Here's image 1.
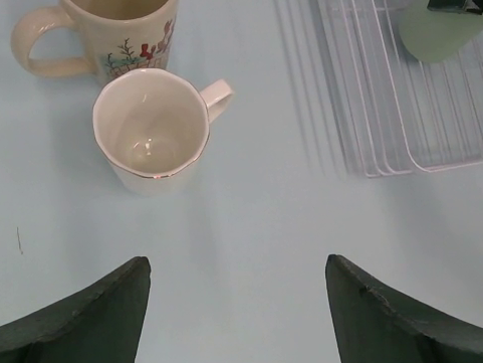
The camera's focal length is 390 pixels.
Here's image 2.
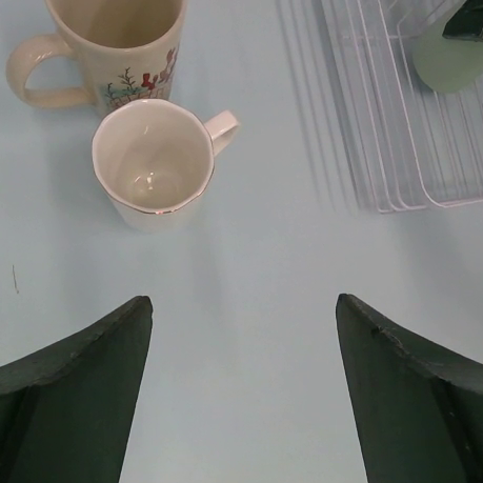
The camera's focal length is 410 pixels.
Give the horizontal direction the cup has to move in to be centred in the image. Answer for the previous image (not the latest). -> Right
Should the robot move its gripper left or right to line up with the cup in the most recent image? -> Left
